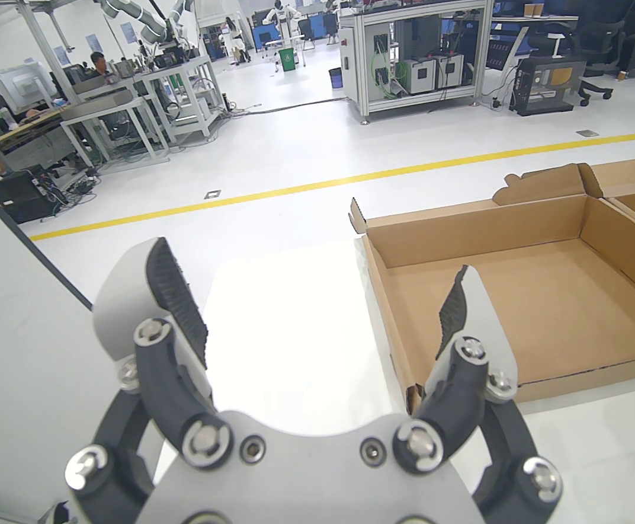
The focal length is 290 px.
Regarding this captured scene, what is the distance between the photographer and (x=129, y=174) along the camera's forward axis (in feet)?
9.498

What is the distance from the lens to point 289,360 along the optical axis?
0.334 metres

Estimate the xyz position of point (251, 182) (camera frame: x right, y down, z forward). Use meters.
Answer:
(-0.539, -0.646, 2.286)

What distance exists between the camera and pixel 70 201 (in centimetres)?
255.8

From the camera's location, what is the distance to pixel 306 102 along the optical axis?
3717mm

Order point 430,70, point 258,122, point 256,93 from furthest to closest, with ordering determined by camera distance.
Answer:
1. point 256,93
2. point 258,122
3. point 430,70

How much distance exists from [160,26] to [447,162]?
3193 mm

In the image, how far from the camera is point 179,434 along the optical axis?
6.3 cm

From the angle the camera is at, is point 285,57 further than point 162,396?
Yes

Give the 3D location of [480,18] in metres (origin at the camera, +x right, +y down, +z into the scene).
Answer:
(1.476, -2.196, 2.362)

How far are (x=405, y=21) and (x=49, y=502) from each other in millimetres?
3683

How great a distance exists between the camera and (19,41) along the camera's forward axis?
9.742 ft

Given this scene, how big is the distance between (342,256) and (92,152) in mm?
4143

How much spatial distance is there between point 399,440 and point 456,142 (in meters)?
2.606

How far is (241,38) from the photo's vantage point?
578.4 centimetres

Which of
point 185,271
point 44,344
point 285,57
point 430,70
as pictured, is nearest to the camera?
point 44,344

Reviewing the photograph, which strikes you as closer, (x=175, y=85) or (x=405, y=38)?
(x=405, y=38)

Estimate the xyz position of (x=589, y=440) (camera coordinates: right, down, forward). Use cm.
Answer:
(23.3, 15.3, 22.8)

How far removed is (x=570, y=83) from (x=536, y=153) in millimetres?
1207

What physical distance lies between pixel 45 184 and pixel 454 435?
3.468 metres

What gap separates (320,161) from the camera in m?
2.350

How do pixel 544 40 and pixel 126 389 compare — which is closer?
pixel 126 389

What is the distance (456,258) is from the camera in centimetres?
40.9
